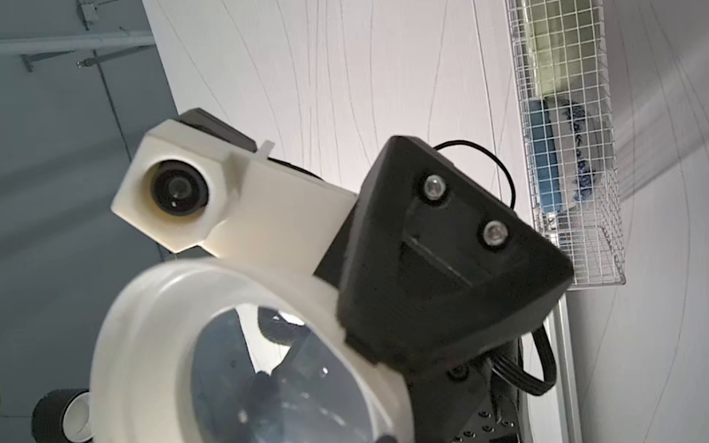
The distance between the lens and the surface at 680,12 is 489 millimetres.
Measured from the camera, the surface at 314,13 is 628 millimetres away.
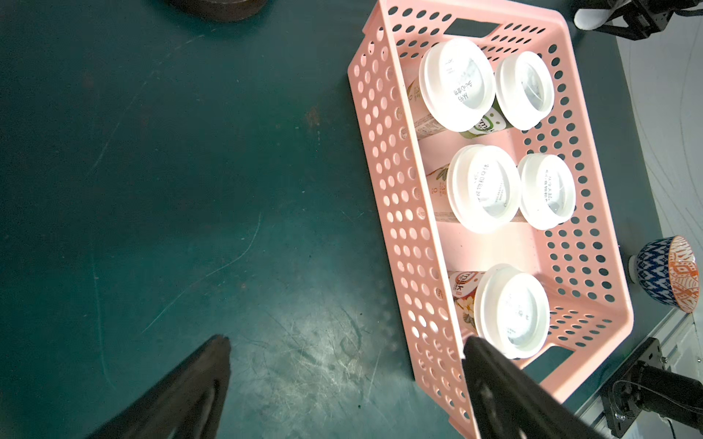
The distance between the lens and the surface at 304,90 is 230 millimetres.
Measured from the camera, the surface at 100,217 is 165 millimetres away.
